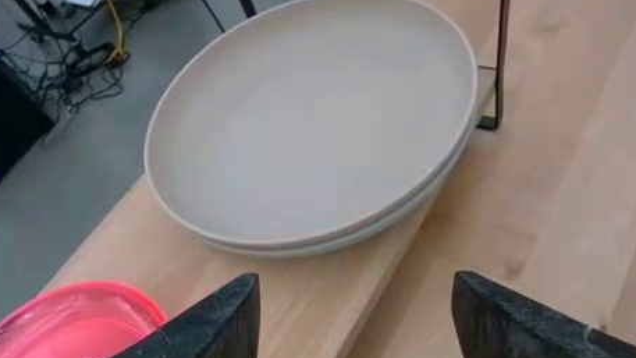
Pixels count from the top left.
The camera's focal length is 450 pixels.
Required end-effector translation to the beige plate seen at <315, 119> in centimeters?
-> left: 1.2 centimeters, up: 2.0 centimeters, forward: 18.0 centimeters
